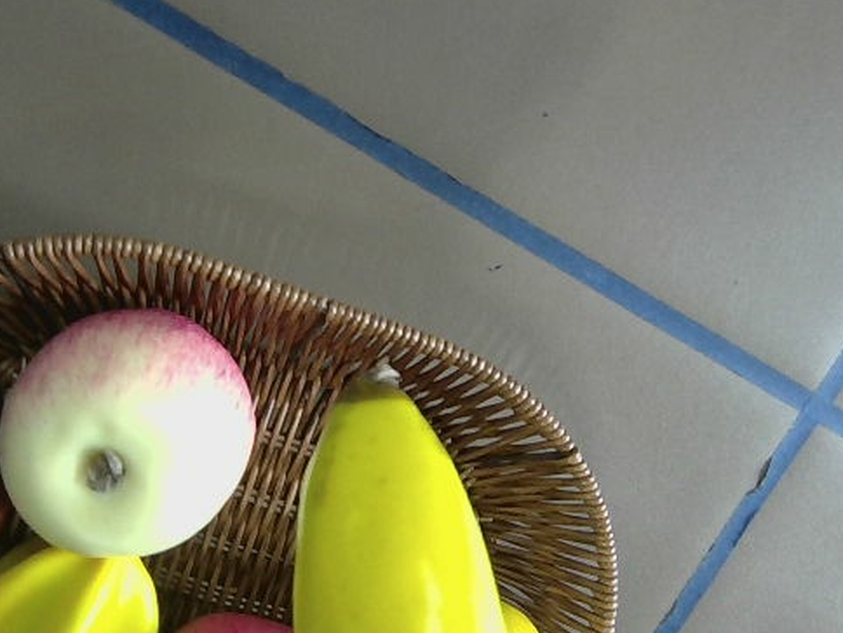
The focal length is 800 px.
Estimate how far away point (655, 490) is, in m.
0.35
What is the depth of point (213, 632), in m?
0.29
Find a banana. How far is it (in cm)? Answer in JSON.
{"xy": [399, 628], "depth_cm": 12.9}
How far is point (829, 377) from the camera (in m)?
0.35
